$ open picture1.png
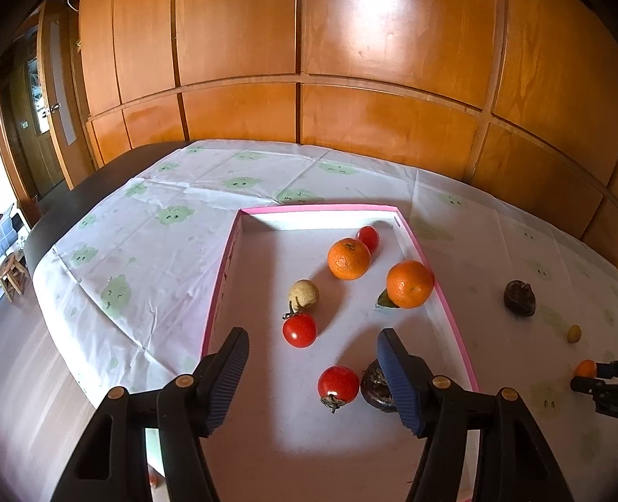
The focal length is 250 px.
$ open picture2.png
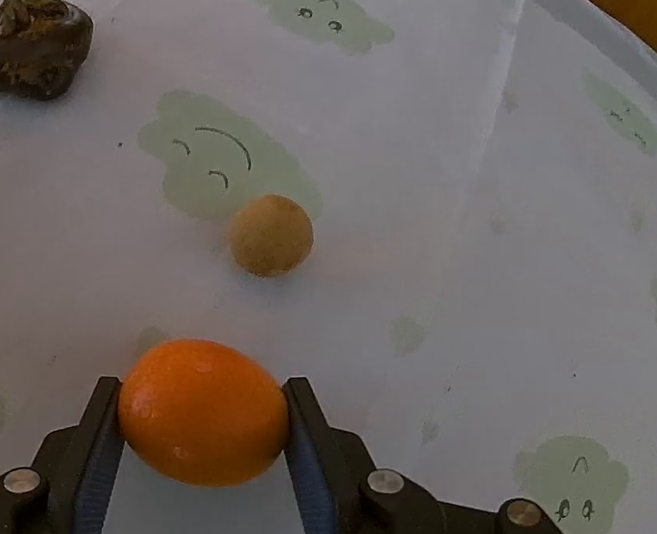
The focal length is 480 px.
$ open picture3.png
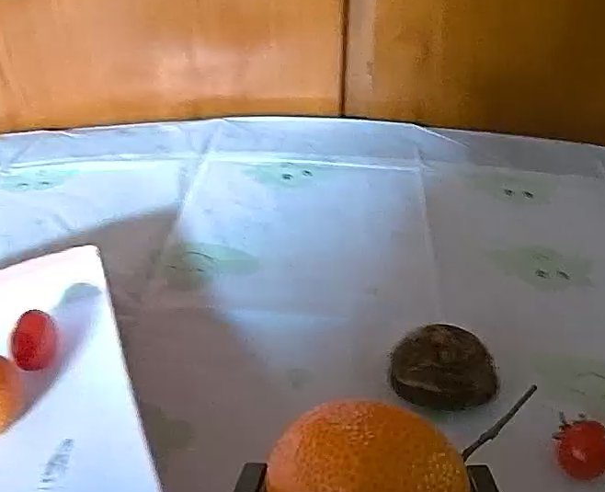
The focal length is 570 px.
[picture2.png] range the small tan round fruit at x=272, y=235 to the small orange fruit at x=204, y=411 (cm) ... 5.4
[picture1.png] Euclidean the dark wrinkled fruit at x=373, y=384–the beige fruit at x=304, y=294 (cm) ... 8.7
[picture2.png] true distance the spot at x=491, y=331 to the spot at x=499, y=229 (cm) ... 4.1
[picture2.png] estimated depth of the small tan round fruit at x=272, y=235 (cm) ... 13.1
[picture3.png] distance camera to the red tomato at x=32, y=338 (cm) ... 25.0
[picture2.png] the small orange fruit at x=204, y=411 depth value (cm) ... 9.6
